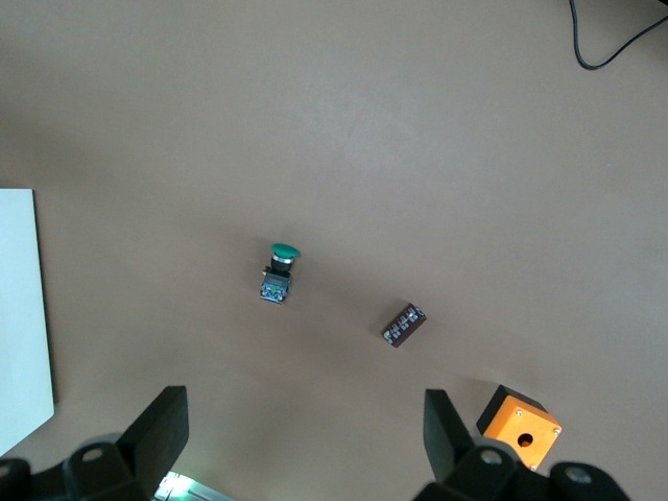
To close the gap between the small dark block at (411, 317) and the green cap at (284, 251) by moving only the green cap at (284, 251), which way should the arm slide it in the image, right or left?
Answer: right
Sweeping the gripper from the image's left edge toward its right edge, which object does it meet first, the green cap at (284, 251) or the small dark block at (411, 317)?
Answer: the green cap
